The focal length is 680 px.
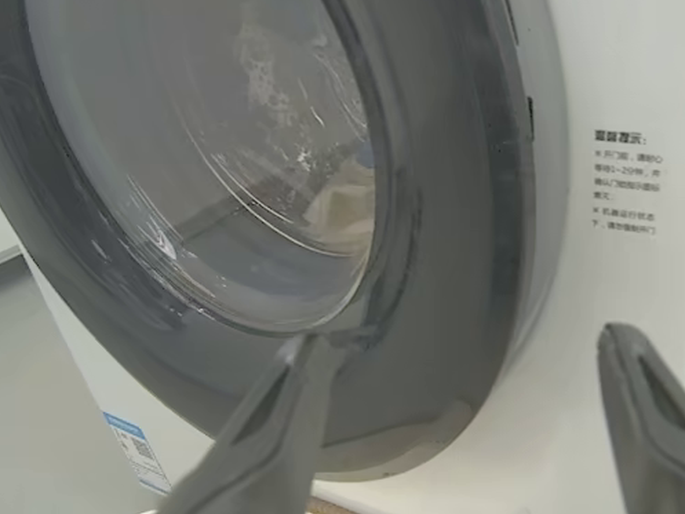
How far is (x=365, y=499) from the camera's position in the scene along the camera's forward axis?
544mm

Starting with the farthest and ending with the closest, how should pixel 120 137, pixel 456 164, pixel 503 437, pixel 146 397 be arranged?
1. pixel 146 397
2. pixel 120 137
3. pixel 503 437
4. pixel 456 164

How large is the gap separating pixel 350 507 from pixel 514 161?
1.293 ft

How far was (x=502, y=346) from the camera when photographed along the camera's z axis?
0.307 m

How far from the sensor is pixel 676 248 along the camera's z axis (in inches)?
10.80

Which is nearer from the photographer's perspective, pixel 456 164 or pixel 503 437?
pixel 456 164

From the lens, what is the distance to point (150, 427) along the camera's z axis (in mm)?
736

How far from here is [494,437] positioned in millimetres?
411

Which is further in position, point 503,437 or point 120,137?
point 120,137

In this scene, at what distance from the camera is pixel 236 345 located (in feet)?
1.613

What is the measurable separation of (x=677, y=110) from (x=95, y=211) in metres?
0.429

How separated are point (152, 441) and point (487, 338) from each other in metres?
0.533

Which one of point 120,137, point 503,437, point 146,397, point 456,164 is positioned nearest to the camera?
point 456,164

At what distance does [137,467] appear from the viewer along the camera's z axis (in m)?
0.821

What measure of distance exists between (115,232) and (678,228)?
1.343 feet

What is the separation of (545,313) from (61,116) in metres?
0.366

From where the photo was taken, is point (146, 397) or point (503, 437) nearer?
point (503, 437)

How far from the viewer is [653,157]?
0.262 m

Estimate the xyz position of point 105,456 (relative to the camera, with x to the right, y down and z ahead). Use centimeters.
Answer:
(-28.5, 24.5, 89.9)

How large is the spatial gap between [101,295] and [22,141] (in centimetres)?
12.2

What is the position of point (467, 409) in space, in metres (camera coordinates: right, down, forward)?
(0.064, 0.079, 0.345)

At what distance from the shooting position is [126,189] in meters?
0.532

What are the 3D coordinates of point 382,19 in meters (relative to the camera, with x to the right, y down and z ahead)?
(0.016, -0.091, 0.265)
